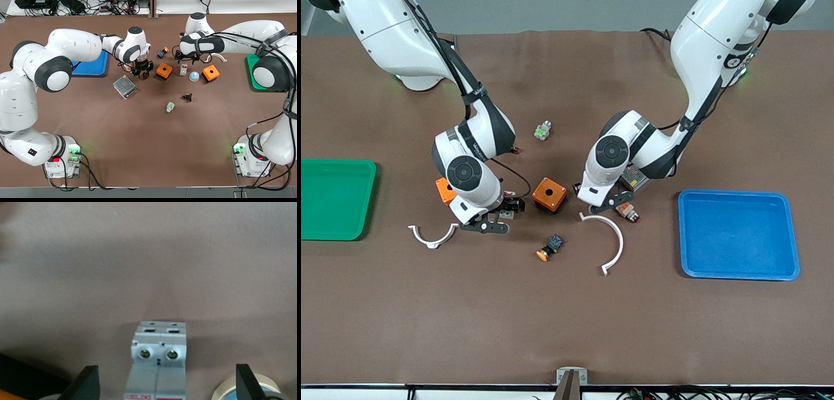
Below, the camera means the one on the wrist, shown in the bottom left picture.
teleop check: sideways distance from claw to the circuit breaker located at 157,380?
Answer:
My estimate is 0.2 inches left.
How far is the circuit breaker located at 157,380 from where the picture was taken?
Answer:
It's roughly 5.7 inches from the lens.
